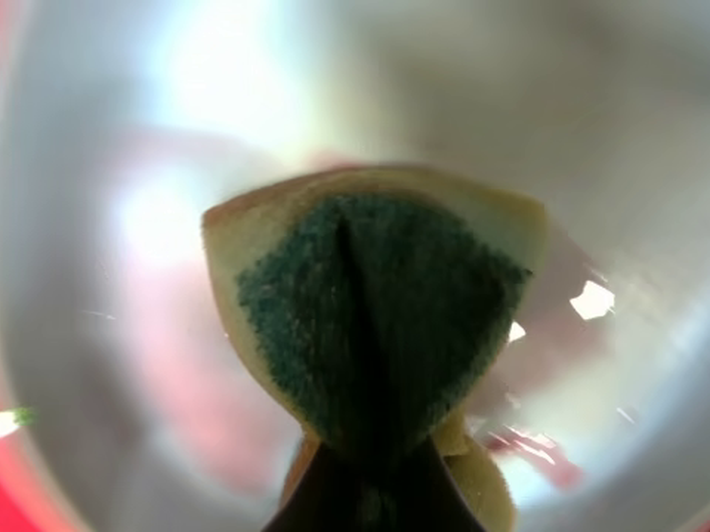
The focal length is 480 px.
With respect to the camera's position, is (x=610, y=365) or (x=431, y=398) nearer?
(x=431, y=398)

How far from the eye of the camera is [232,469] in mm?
105

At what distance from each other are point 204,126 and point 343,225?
2.9 cm

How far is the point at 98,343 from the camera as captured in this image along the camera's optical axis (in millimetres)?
93

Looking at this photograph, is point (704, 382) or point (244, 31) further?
point (704, 382)

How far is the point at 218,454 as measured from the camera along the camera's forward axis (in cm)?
10.4

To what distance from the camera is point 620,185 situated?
0.100 metres

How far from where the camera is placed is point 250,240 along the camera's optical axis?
85 millimetres

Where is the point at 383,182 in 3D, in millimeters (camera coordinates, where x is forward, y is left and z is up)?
(86, -5, 15)

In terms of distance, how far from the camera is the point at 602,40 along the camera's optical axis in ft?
0.284

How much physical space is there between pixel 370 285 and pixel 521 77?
0.048 meters

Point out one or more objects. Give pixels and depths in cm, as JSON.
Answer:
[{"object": "yellow-and-green sponge", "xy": [379, 319], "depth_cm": 7.6}]

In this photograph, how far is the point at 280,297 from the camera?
0.262ft

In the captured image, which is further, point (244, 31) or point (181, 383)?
point (181, 383)

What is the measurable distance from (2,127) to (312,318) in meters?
0.054

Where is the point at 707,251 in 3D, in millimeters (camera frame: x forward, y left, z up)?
(110, -85, 3)

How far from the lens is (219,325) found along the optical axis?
0.095 m

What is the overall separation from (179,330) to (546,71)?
0.085 m
